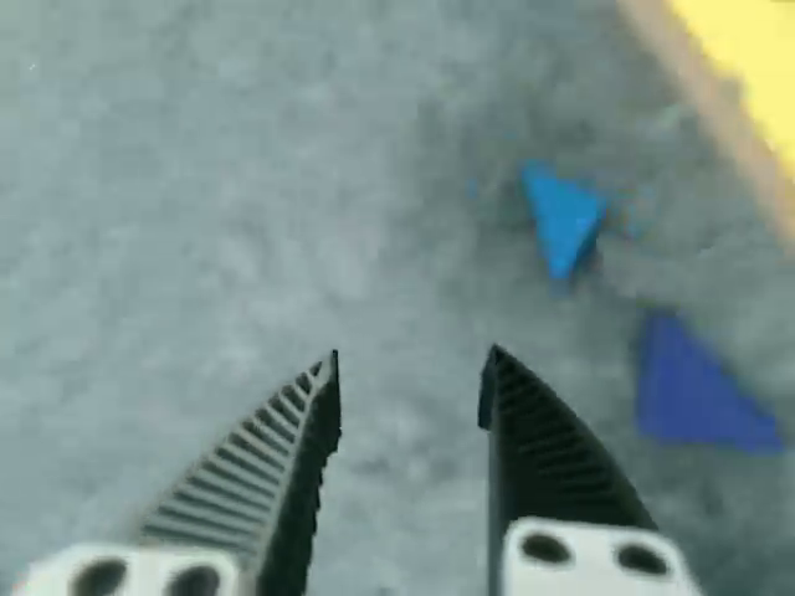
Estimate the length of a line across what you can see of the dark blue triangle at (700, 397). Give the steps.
Actual size ~ 3.1 cm
Opposite edges: (659, 437), (724, 375)
Size in the image = sqrt((724 - 659)**2 + (437 - 375)**2) = 90 px
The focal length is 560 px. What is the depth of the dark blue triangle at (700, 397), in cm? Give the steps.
Distance = focal length * actual size / size in the image = 560 * 3.1 / 90 = 19.3 cm
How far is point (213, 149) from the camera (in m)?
0.25
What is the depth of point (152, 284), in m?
0.25
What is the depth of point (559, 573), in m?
0.07
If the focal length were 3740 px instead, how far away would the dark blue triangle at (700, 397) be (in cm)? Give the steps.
Distance = focal length * actual size / size in the image = 3740 * 3.1 / 90 = 128.8 cm
